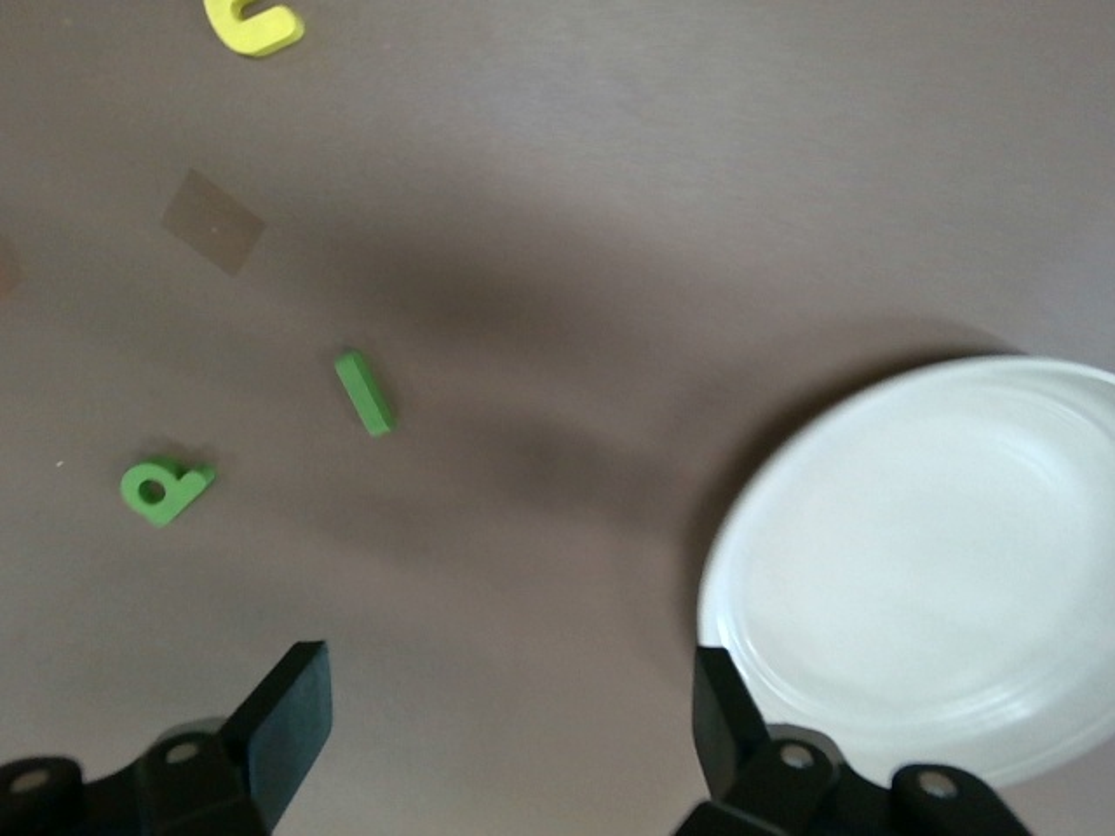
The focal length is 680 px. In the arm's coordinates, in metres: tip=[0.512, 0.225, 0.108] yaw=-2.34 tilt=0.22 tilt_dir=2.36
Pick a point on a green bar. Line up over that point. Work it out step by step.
Green bar: at (354, 373)
Spot straight below the gripper: (532, 480)
Offset right in the image ~ -0.064 m
Offset up in the image ~ 0.046 m
Image right, in the arm's axes = (cos(yaw), sin(yaw)) = (cos(-2.34), sin(-2.34)) = (-0.696, -0.718)
Image up, in the arm's axes = (-sin(yaw), cos(yaw)) = (0.718, -0.696)
Move = offset right * image right + offset up * image up = -0.064 * (-0.696, -0.718) + 0.046 * (0.718, -0.696) = (0.078, 0.014) m
New position = tip + move = (0.512, 0.225) + (0.078, 0.014) = (0.590, 0.239) m
Length of the move = sqrt(0.078**2 + 0.014**2) = 0.079 m
Already lined up (within 0.02 m)? 0.079 >= 0.02, so no
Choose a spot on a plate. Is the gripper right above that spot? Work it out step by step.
Plate: at (908, 587)
Spot straight below the gripper: (532, 480)
Offset right in the image ~ 0.156 m
Offset up in the image ~ -0.049 m
Image right, in the arm's axes = (cos(yaw), sin(yaw)) = (cos(-2.34), sin(-2.34)) = (-0.696, -0.718)
Image up, in the arm's axes = (-sin(yaw), cos(yaw)) = (0.718, -0.696)
Move = offset right * image right + offset up * image up = 0.156 * (-0.696, -0.718) + (-0.049) * (0.718, -0.696) = (-0.144, -0.078) m
New position = tip + move = (0.512, 0.225) + (-0.144, -0.078) = (0.368, 0.147) m
Length of the move = sqrt((-0.144)**2 + (-0.078)**2) = 0.164 m
Lined up (within 0.02 m)? 0.164 >= 0.02, so no
